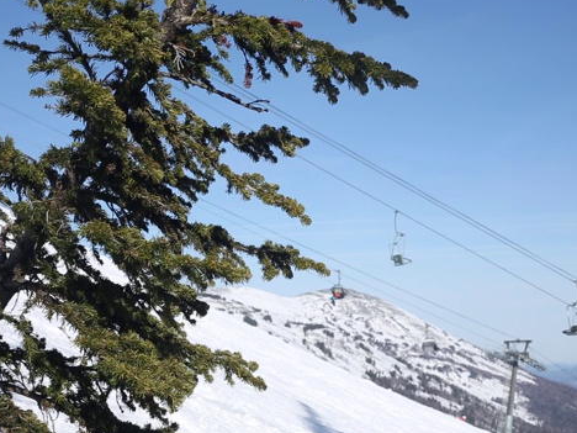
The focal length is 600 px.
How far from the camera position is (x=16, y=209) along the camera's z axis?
5616mm

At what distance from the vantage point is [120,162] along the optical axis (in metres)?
6.40

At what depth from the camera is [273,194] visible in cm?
673

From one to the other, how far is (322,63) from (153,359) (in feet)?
11.5

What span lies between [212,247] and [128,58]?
2319mm

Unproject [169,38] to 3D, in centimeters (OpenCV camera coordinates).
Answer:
(-138, -205, 690)

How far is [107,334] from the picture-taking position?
18.6 ft

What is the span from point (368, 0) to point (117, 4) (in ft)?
10.0

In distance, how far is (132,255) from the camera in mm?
5613

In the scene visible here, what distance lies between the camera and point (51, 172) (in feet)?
21.2

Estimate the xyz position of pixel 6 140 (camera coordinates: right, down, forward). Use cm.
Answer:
(-282, -76, 596)

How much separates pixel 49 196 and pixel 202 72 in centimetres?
223

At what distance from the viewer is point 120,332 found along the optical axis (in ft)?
21.7

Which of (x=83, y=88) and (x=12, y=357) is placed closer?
(x=83, y=88)

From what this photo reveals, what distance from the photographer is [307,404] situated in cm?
2700

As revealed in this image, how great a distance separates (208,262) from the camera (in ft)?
18.9

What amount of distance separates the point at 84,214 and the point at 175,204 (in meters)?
0.99

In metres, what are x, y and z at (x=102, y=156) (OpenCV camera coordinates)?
(-1.93, -0.63, 6.20)

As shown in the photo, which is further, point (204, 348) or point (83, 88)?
point (204, 348)

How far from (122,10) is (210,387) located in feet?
58.5
